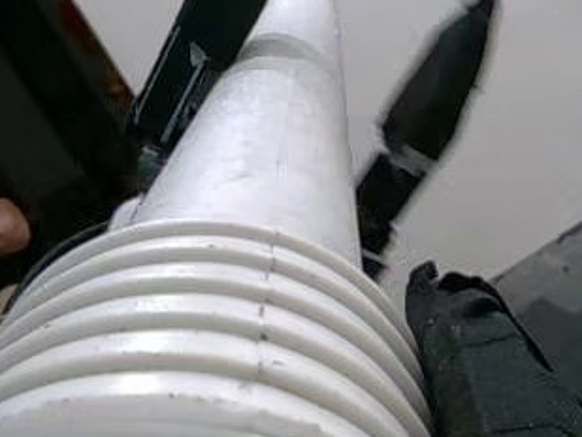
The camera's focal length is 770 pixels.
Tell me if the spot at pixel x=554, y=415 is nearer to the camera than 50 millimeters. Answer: No.
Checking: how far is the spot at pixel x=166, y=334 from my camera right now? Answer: 61 millimeters.
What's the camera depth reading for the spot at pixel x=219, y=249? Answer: Around 70 millimeters.
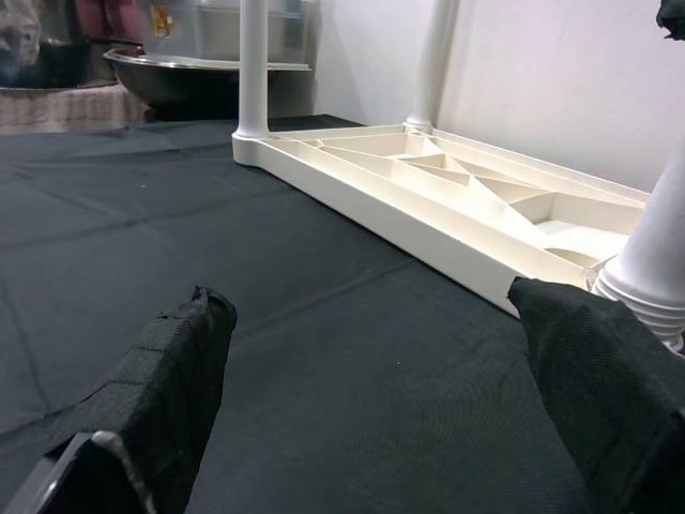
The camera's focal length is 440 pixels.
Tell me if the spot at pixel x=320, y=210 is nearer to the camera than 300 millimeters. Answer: No.
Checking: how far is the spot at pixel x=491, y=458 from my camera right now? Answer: 202 millimeters.
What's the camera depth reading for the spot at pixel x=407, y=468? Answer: Around 193 millimeters.
